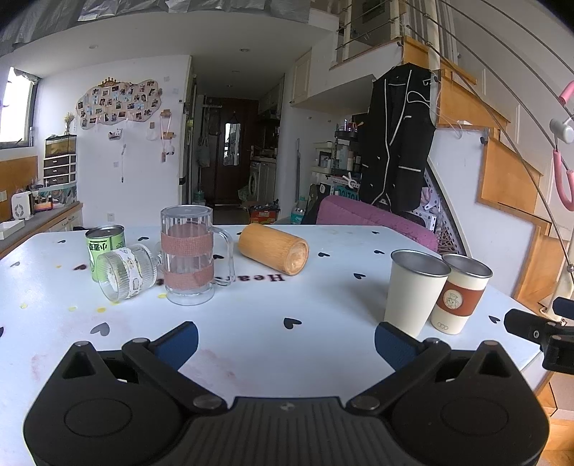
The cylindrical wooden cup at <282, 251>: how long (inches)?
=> Around 5.4 inches, longest side.
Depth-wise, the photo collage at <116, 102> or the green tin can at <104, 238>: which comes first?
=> I'd say the green tin can.
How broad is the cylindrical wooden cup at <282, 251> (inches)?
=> Close to 2.6 inches.
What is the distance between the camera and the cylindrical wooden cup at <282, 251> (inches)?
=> It's 18.0 inches away.
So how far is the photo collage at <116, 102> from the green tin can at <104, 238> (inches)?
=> Approximately 98.0 inches.
